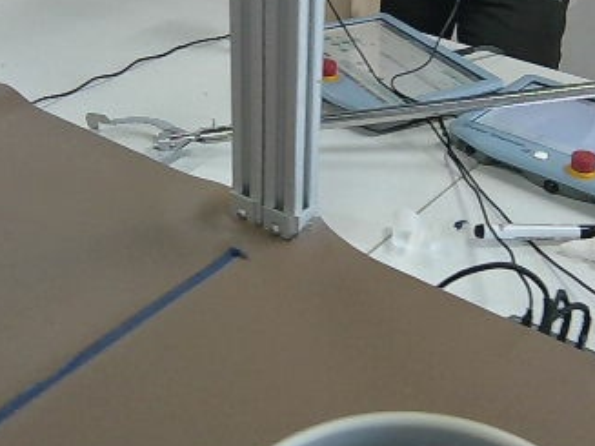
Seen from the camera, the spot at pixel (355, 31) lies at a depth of 121.9 centimeters.
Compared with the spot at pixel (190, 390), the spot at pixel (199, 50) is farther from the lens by 72.3 centimeters.
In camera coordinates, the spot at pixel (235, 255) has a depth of 63.5 centimeters.
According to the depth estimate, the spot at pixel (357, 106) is 101.6 centimeters from the camera.
